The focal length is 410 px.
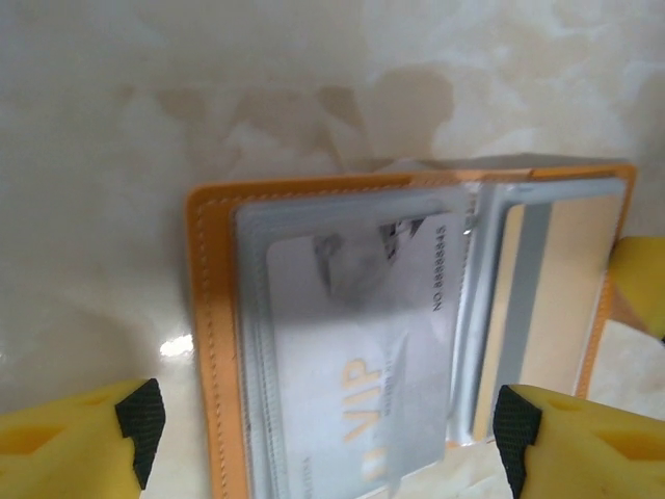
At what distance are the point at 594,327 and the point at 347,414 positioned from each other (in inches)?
4.78

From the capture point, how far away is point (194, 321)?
0.334ft

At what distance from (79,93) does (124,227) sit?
28 mm

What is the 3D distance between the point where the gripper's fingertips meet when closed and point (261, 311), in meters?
0.027

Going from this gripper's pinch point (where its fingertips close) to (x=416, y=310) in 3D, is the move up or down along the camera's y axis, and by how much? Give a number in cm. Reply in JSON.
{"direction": "up", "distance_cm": 1.8}

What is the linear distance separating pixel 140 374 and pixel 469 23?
0.406 feet

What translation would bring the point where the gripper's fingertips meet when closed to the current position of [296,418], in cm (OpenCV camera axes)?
(-0.9, 1.2, 1.9)

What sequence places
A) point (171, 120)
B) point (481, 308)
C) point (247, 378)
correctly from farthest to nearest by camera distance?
point (481, 308)
point (247, 378)
point (171, 120)

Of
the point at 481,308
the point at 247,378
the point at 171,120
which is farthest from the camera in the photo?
the point at 481,308

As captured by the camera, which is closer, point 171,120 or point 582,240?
point 171,120

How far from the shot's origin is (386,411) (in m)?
0.124

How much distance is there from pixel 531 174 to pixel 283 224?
3.40 inches

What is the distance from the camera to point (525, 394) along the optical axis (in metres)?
0.084

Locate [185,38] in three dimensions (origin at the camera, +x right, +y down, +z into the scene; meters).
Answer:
(-0.029, -0.044, 0.083)

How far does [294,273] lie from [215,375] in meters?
0.034

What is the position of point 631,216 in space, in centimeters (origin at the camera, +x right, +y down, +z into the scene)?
(12.1, -1.4, 16.0)

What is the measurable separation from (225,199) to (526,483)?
88 mm

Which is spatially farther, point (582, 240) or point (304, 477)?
point (582, 240)

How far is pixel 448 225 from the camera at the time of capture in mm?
113

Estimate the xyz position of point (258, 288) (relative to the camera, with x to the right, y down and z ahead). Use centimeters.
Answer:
(-1.6, 0.9, 10.0)

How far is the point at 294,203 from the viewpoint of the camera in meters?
0.099

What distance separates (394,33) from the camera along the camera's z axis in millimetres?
100

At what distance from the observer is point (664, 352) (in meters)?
0.207

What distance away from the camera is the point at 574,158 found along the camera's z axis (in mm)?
138

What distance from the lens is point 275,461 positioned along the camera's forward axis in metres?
0.117

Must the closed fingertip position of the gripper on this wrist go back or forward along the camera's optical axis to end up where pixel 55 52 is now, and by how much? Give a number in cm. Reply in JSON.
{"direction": "back", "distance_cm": 1.8}

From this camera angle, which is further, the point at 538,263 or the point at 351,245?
the point at 538,263
